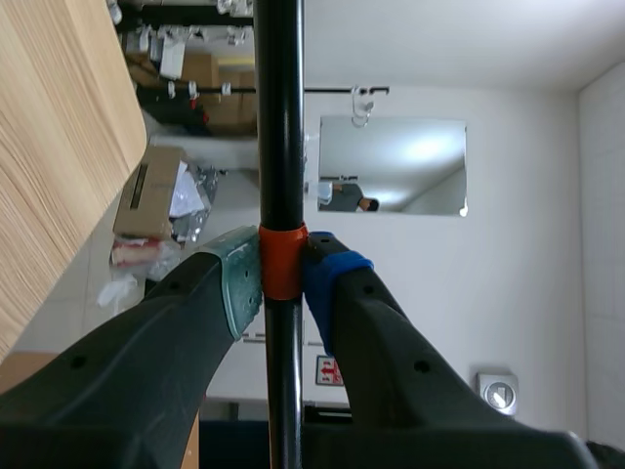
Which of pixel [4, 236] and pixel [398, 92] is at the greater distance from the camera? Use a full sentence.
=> Comparing pixel [398, 92] and pixel [4, 236], the more distant object is pixel [398, 92].
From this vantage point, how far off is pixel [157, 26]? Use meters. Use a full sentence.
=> Relative to the camera, pixel [157, 26] sits at a depth of 1.65 metres.
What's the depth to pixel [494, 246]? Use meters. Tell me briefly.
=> From the lens, pixel [494, 246] is about 2.32 metres away.
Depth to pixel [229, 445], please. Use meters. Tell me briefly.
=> Measured from the camera, pixel [229, 445] is 1.21 metres away.
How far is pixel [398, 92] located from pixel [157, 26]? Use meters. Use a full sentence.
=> The actual distance between pixel [398, 92] and pixel [157, 26] is close to 1.46 metres.
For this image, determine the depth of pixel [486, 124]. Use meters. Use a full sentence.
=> Relative to the camera, pixel [486, 124] sits at a depth of 2.40 metres.
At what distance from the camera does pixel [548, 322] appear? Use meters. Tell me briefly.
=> The depth at pixel [548, 322] is 2.26 metres.
